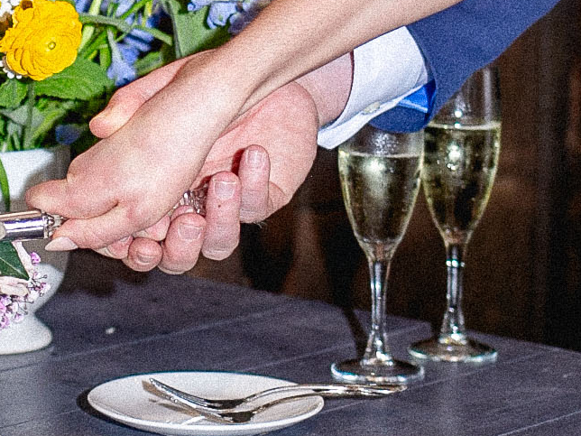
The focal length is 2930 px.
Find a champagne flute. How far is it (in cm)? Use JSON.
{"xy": [459, 201], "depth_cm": 199.8}
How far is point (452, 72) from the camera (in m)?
1.95
